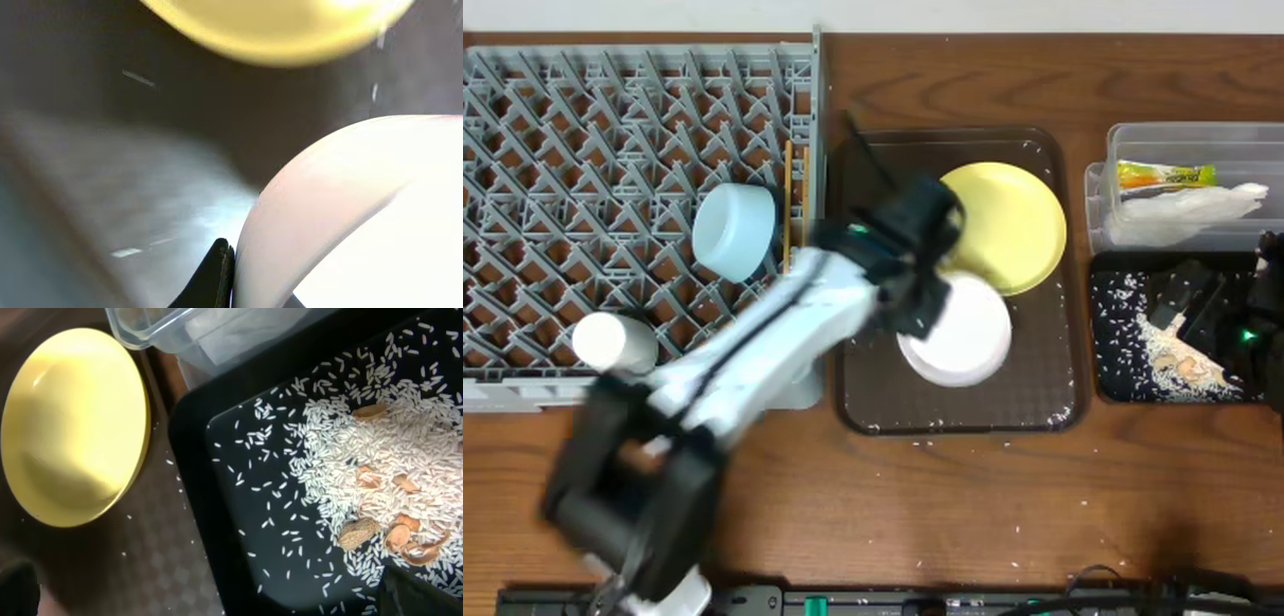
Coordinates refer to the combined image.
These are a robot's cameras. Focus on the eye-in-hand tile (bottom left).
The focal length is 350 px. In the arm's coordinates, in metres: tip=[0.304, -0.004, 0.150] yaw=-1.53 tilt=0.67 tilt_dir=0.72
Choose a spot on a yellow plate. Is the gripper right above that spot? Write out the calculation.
Yellow plate: pixel (74, 422)
Going straight down, the gripper lands at: (306, 536)
Gap right in the image: about -0.215 m
Gap up in the image: about 0.098 m
Image right, in the arm's axes = (cos(yaw), sin(yaw)) = (cos(-1.53), sin(-1.53)) = (0.041, -0.999)
Image up, in the arm's axes = (-sin(yaw), cos(yaw)) = (0.999, 0.041)
Move = gap right * image right + gap up * image up = -0.215 * (0.041, -0.999) + 0.098 * (0.999, 0.041) = (0.089, 0.219) m
Goal = tip + move = (0.304, -0.004) + (0.089, 0.219) = (0.393, 0.215) m
Distance to move = sqrt(0.089^2 + 0.219^2) = 0.236 m
Lined up (within 0.02 m)? 0.236 >= 0.02, so no
